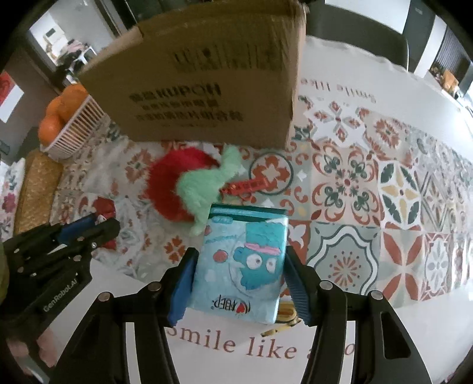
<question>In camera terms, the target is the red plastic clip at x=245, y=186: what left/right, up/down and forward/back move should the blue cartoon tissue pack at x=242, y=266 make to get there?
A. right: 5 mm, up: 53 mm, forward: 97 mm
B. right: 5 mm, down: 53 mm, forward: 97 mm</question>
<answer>A</answer>
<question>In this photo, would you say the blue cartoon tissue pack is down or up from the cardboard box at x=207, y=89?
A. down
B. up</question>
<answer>A</answer>
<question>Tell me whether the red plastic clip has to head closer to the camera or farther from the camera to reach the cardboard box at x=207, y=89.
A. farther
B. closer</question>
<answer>B</answer>
